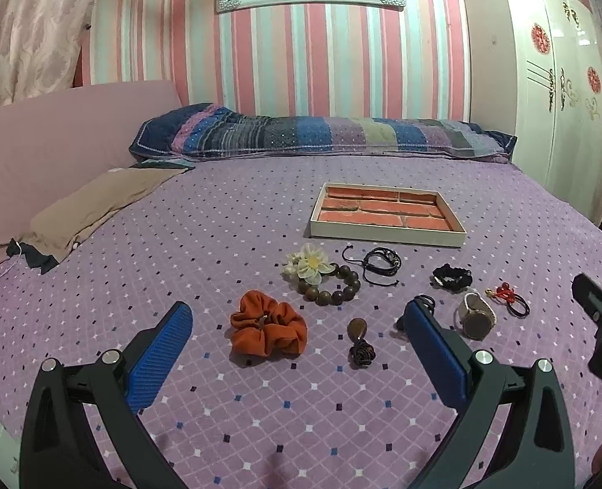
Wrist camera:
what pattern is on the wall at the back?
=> Vertical stripes
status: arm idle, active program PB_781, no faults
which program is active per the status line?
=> PB_781
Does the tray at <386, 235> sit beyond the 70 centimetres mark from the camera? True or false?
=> False.
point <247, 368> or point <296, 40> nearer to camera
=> Point <247, 368> is closest.
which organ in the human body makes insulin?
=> The pancreas
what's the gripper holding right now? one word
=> Nothing
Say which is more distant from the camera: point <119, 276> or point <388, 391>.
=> Probably point <119, 276>.
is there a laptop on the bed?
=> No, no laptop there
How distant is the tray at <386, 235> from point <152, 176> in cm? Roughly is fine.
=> My estimate is 94 centimetres.
